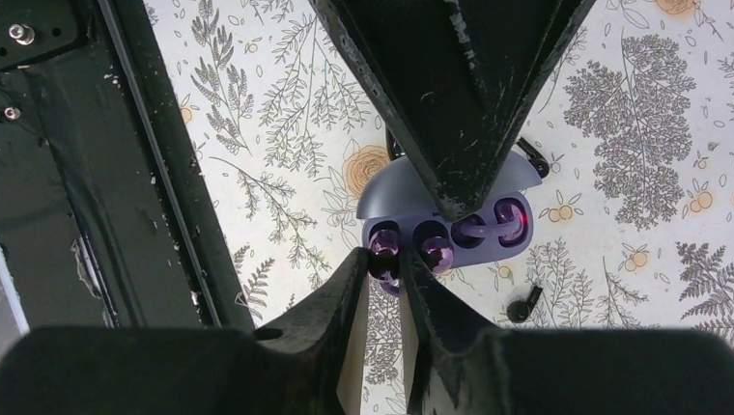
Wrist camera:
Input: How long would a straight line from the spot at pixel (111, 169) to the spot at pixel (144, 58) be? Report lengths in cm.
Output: Around 8.2 centimeters, point to point.
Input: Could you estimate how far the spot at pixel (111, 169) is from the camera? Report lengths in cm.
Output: I'd say 30.1 centimeters.
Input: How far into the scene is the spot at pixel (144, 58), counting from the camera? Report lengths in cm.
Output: Around 29.9 centimeters.
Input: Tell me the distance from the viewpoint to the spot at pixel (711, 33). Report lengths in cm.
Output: It's about 27.0 centimeters away.
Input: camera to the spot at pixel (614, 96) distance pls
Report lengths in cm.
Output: The spot at pixel (614, 96) sits about 27.6 centimeters away.
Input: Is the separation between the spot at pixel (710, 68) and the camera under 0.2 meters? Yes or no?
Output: no
